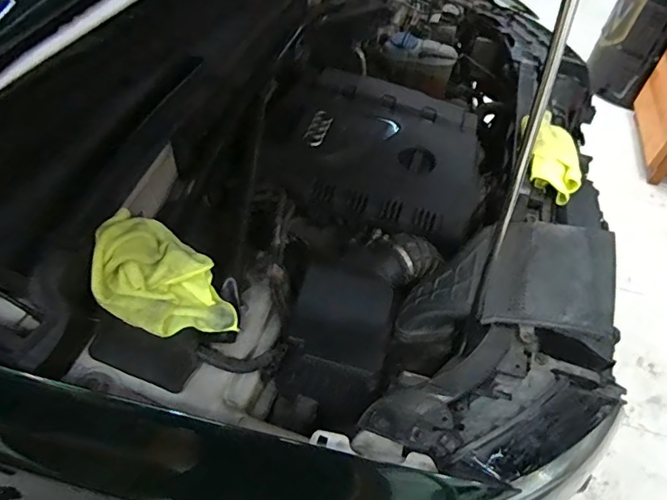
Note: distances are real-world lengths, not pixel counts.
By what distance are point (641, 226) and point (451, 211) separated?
71.56 inches

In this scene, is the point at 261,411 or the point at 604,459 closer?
the point at 261,411

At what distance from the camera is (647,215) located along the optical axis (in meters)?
2.376

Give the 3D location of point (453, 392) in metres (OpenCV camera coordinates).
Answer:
(0.177, 0.210, 0.704)

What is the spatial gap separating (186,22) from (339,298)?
2.121 ft

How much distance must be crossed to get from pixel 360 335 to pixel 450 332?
0.179 meters

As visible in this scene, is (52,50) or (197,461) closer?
(52,50)

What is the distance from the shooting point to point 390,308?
795mm

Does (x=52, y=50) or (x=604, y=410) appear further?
(x=604, y=410)

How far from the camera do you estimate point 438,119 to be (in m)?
1.181

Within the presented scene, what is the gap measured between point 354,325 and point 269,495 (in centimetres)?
29.0

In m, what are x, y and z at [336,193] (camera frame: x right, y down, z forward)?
(0.006, -0.120, 1.004)

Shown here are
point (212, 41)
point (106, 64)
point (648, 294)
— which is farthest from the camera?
point (648, 294)

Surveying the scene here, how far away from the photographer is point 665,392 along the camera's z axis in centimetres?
168.9

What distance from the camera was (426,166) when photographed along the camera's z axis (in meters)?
1.070

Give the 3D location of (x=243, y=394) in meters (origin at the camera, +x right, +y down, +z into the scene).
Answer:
(-0.131, 0.211, 0.695)

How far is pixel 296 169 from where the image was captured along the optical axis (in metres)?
1.001

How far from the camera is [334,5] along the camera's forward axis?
1485 millimetres

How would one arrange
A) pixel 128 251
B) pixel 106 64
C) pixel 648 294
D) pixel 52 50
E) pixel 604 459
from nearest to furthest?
1. pixel 52 50
2. pixel 128 251
3. pixel 106 64
4. pixel 604 459
5. pixel 648 294

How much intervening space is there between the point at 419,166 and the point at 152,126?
0.565 m

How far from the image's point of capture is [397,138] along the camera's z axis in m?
1.105

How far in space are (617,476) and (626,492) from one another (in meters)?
0.048

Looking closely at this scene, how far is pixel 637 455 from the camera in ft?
5.043
